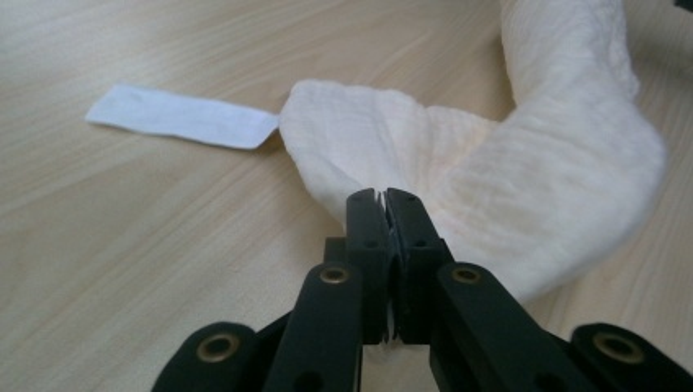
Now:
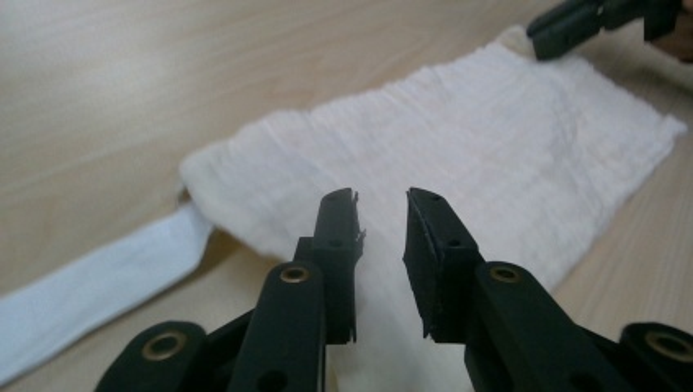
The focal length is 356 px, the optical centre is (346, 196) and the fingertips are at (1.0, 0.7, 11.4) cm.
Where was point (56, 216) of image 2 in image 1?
[30, 252]
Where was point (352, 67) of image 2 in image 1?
[354, 65]
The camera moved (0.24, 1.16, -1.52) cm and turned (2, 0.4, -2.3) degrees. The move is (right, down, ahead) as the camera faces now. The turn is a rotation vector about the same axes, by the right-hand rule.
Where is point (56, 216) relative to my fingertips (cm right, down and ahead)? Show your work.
In image 1: (30, 252)
Lens distortion: small
Corrected for the turn = (30, 252) rotated by (-2, -0.4, 2.3) degrees = (21, 252)
Shift in y = 252 - 216 = 36 px
Pixels from centre = 252 - 196 = 56 px
Depth = (focal length × move down - pixels from centre × move ahead) / shift = (356 × 1.16 - 56 × (-1.52)) / 36 = (412.96 - (-85.12)) / 36 = 498.08 / 36 = 13.8 cm
Right of the camera ≈ -11.4 cm
Down from the camera ≈ 0.8 cm
Offset = (right, down, depth) - fingertips = (-11.4, 0.8, 13.8) - (1.0, 0.7, 11.4) = (-12.4, 0.1, 2.4) cm
Would closing now pinch that exact spot? no
